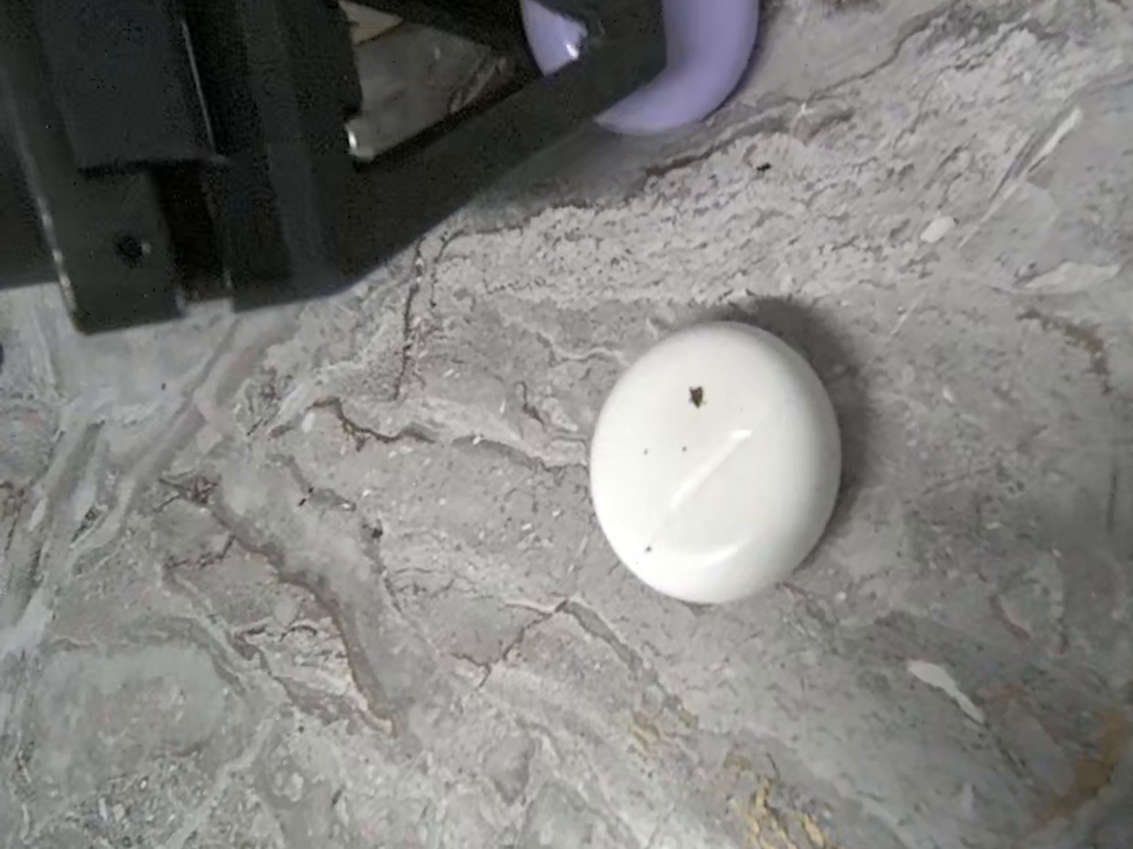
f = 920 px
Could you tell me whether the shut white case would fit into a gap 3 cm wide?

no

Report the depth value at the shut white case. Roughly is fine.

Somewhere near 16 cm.

